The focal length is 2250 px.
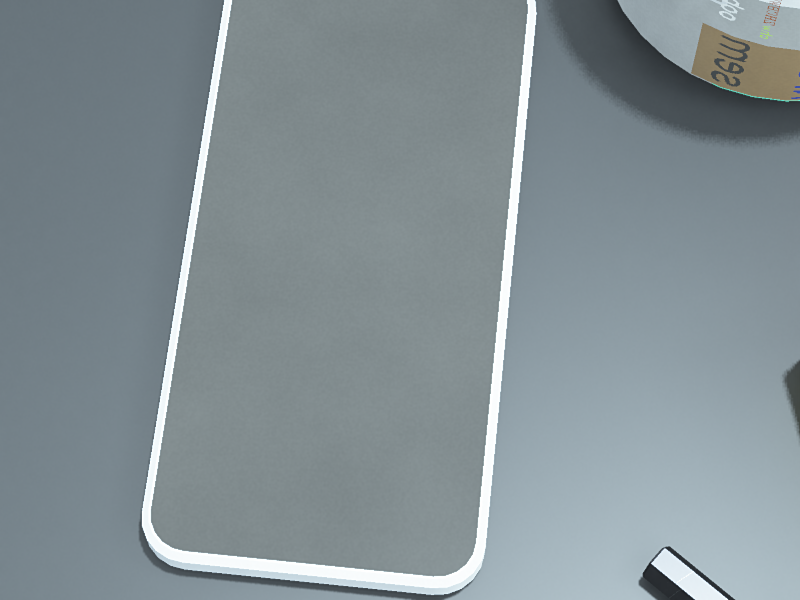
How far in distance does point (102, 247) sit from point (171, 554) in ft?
0.256

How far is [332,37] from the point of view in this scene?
1.719 ft

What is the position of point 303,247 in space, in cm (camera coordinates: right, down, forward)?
(-2.2, -1.2, 50.2)

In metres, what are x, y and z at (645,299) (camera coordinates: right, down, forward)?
(0.055, 0.000, 0.506)

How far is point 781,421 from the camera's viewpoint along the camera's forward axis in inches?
19.44

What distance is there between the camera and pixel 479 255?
0.501m

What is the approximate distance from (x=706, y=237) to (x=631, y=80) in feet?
0.143

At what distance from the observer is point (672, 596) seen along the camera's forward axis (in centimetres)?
47.3

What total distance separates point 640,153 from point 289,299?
9.0cm

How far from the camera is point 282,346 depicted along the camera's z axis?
49.2 centimetres

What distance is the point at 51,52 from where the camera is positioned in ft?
1.745

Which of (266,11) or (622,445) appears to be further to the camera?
(266,11)

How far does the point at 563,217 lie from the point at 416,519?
0.083 meters

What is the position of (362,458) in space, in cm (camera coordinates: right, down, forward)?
(-0.8, 3.4, 48.2)

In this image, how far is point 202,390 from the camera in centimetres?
48.8

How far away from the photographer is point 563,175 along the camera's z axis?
1.701 feet

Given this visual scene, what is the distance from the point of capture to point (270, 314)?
0.495 metres

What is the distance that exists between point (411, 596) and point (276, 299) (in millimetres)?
72

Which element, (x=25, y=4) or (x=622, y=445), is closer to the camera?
(x=622, y=445)

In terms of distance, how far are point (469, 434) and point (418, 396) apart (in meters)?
0.014

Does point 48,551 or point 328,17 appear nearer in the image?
point 48,551
